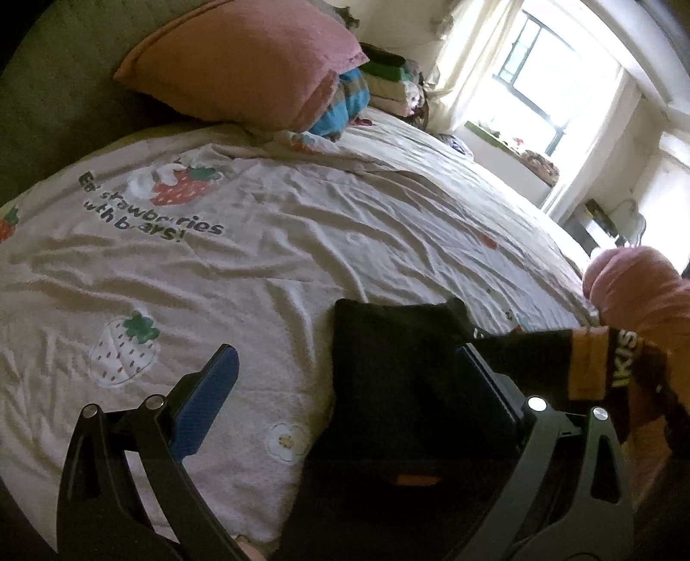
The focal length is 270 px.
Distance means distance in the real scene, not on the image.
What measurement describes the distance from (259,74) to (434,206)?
0.44 metres

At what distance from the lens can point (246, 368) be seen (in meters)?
0.20

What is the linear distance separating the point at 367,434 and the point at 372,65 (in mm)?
1762

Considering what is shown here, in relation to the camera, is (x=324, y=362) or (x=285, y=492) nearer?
(x=285, y=492)

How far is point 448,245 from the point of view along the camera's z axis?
455 millimetres

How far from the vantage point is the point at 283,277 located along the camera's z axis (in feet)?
0.89

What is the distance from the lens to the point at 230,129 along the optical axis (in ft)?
1.42

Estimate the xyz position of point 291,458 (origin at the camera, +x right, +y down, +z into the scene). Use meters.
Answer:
(-0.038, 0.132, 0.158)

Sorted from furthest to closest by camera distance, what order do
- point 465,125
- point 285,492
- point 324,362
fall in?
1. point 465,125
2. point 324,362
3. point 285,492

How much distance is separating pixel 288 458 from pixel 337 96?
66.3 cm

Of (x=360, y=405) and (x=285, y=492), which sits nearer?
(x=285, y=492)

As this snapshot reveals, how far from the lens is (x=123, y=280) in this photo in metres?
0.19

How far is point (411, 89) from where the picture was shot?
4.460 ft

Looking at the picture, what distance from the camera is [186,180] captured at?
319mm

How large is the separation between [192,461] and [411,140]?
1223 millimetres

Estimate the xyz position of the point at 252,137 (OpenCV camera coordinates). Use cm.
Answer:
(-18.1, -27.3, 45.2)

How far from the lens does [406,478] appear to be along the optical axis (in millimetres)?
151

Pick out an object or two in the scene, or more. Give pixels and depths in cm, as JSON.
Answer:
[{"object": "garment", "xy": [397, 367], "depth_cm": 23.8}]
